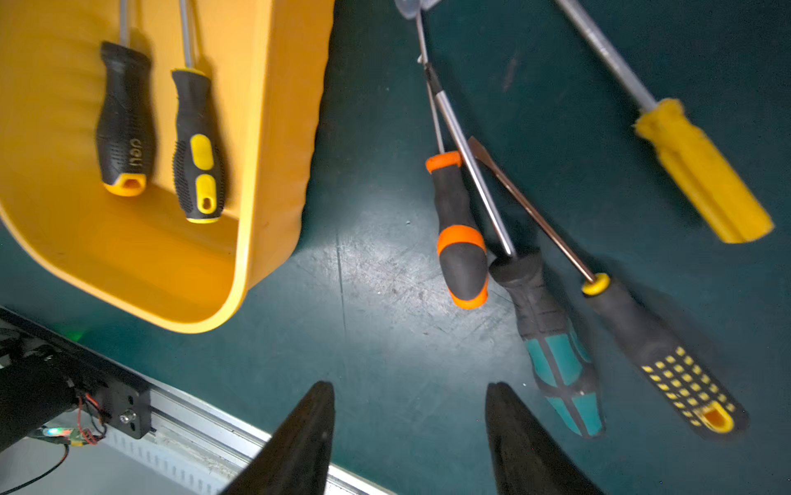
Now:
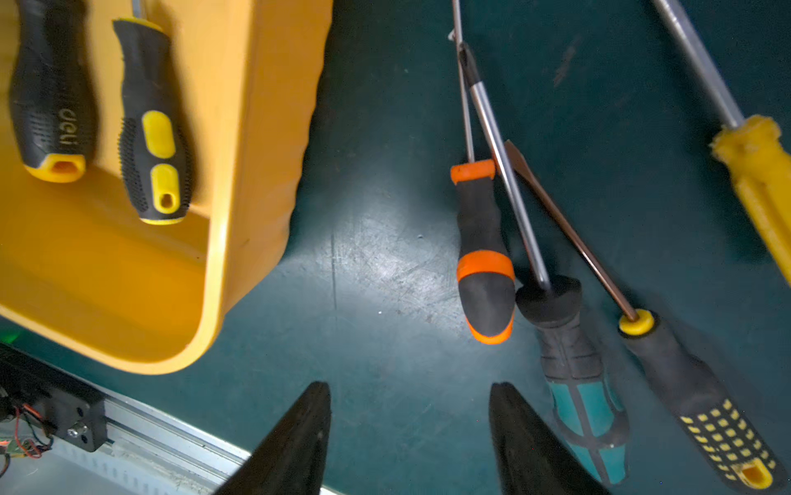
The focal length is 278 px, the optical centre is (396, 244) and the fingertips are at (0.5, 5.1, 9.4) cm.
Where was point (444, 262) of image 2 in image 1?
[429, 244]
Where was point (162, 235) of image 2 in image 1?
[204, 236]
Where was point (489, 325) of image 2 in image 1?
[465, 290]
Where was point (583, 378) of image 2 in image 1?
[550, 330]
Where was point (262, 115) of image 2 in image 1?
[277, 125]
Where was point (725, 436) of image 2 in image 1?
[682, 382]
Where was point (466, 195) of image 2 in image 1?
[439, 180]
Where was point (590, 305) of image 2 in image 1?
[556, 272]
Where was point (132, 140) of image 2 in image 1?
[183, 157]
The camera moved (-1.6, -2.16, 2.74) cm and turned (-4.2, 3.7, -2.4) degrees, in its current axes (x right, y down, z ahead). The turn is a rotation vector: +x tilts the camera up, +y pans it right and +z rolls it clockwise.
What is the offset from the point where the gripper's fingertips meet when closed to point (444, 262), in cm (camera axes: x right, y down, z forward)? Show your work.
Same point in image 1: (429, 244)
Lens distortion: small
Without the rotation = (429, 244) rotated by (4.2, -3.7, 2.4) degrees = (411, 225)
Parallax in y = 225 - 262 = -37 px
Pixels from centre = 225 - 244 = -19 px
Depth = (focal length * move down - pixels from centre * move ahead) / parallax = (278 * (-2.16) - (-19) * 2.74) / (-37) = (-600.48 - (-52.06)) / (-37) = -548.42 / (-37) = 14.8 cm
Right of the camera = (x - centre x) * depth / focal length = (444 - 396) * 14.8 / 278 = 2.6 cm
Down from the camera = (y - centre y) * depth / focal length = (262 - 244) * 14.8 / 278 = 1.0 cm
Offset = (right, down, depth) - fingertips = (2.6, 1.0, 14.8) - (0.5, 5.1, 9.4) = (2.1, -4.1, 5.4) cm
Between the fingers? no
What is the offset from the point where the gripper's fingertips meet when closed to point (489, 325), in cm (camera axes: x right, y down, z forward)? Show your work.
Same point in image 1: (465, 290)
Lens distortion: small
Without the rotation = (465, 290) rotated by (4.2, -3.7, 2.4) degrees = (444, 271)
Parallax in y = 271 - 325 = -54 px
Pixels from centre = 271 - 244 = 27 px
Depth = (focal length * move down - pixels from centre * move ahead) / parallax = (278 * (-2.16) - 27 * 2.74) / (-54) = (-600.48 - 73.98) / (-54) = -674.46 / (-54) = 12.5 cm
Right of the camera: about 4.2 cm
Down from the camera: about 3.4 cm
Offset = (right, down, depth) - fingertips = (4.2, 3.4, 12.5) - (0.5, 5.1, 9.4) = (3.7, -1.7, 3.1) cm
Between the fingers? no
